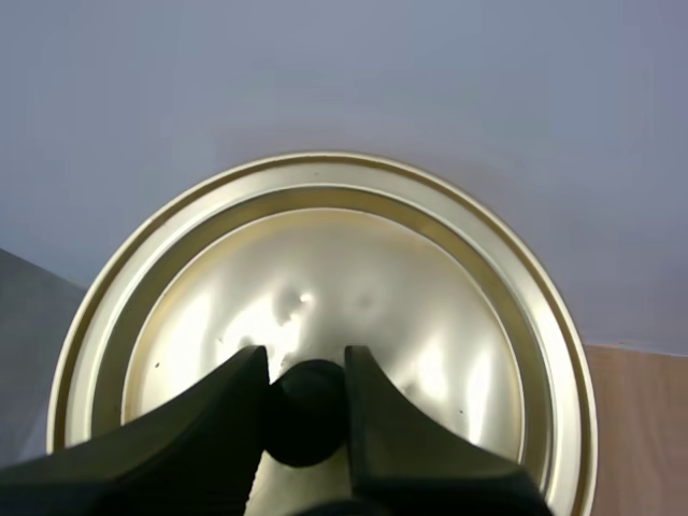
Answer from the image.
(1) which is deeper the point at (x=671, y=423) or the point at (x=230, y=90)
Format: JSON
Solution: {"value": "point at (x=671, y=423)"}
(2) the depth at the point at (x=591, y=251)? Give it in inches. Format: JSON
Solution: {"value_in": 9.6}
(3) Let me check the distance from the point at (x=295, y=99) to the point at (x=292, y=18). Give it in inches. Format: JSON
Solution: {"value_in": 1.7}
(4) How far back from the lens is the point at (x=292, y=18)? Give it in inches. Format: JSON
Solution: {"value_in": 9.0}
